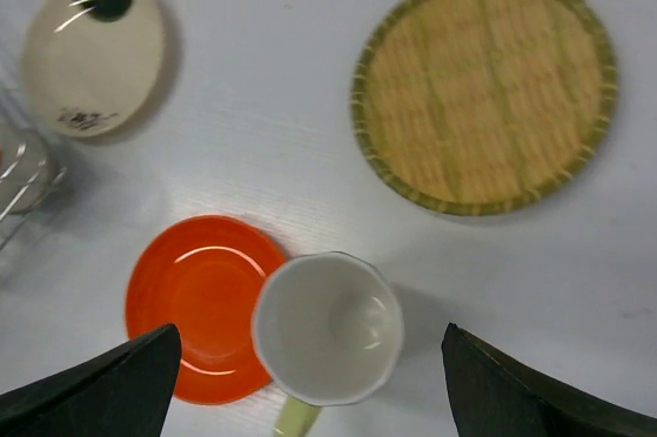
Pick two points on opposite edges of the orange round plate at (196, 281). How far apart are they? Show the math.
Physical size ≈ 14.9 cm
Edges: (189, 401), (214, 217)
Size in the image = √((214 − 189)² + (401 − 217)²) = 186 px
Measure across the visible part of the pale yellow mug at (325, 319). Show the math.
Physical size ≈ 8.1 cm
Edges: (311, 255), (345, 404)
Size in the image = √((345 − 311)² + (404 − 255)²) = 153 px
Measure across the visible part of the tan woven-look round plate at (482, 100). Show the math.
Physical size ≈ 17.6 cm
Edges: (352, 108), (612, 108)
Size in the image = 612 − 352 = 260 px
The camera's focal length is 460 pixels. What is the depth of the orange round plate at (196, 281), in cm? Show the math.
Distance = focal length × physical size / size in the image = 460 × 14.9 / 186 = 36.8 cm
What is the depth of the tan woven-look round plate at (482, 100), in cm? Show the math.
Distance = focal length × physical size / size in the image = 460 × 17.6 / 260 = 31.1 cm
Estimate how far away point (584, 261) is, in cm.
31.9
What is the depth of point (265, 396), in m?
0.369
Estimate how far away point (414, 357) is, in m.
0.343
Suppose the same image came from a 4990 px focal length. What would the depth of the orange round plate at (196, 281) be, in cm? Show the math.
Distance = focal length × physical size / size in the image = 4990 × 14.9 / 186 = 399.7 cm
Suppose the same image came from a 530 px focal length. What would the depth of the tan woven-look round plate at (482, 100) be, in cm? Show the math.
Distance = focal length × physical size / size in the image = 530 × 17.6 / 260 = 35.9 cm
